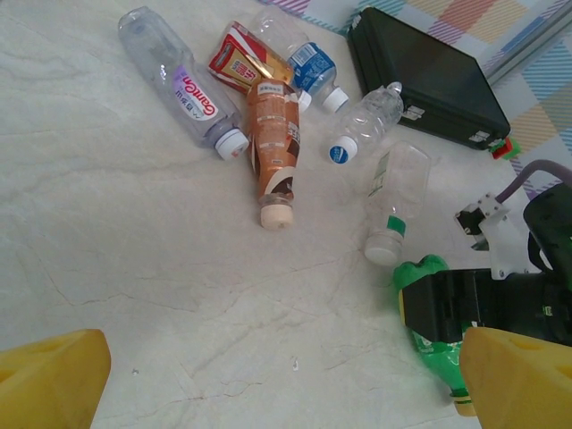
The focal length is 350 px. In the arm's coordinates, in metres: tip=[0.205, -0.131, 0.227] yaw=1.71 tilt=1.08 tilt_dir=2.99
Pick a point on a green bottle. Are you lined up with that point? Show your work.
Green bottle: at (433, 264)
Where the gripper would land if lowered straight down: (144, 401)
Offset right in the image: about 0.279 m
Offset up in the image: about 0.142 m
Image right, in the arm's axes = (cos(yaw), sin(yaw)) = (cos(1.71), sin(1.71)) = (-0.139, 0.990)
Image up, in the arm's axes = (-sin(yaw), cos(yaw)) = (-0.990, -0.139)
Move = offset right * image right + offset up * image up = 0.279 * (-0.139, 0.990) + 0.142 * (-0.990, -0.139) = (-0.179, 0.256) m
New position = tip + move = (0.205, -0.131) + (-0.179, 0.256) = (0.026, 0.125) m
Length of the move = sqrt((-0.179)^2 + 0.256^2) = 0.312 m
Lined up (within 0.02 m)? 0.312 >= 0.02, so no
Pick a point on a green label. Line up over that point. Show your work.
Green label: at (397, 225)
Where the gripper would land if lowered straight down: (144, 401)
Offset right in the image: about 0.237 m
Offset up in the image: about 0.182 m
Image right, in the arm's axes = (cos(yaw), sin(yaw)) = (cos(1.71), sin(1.71)) = (-0.139, 0.990)
Image up, in the arm's axes = (-sin(yaw), cos(yaw)) = (-0.990, -0.139)
Move = offset right * image right + offset up * image up = 0.237 * (-0.139, 0.990) + 0.182 * (-0.990, -0.139) = (-0.213, 0.209) m
New position = tip + move = (0.205, -0.131) + (-0.213, 0.209) = (-0.008, 0.078) m
Length of the move = sqrt((-0.213)^2 + 0.209^2) = 0.298 m
Already lined up (within 0.02 m)? 0.298 >= 0.02, so no
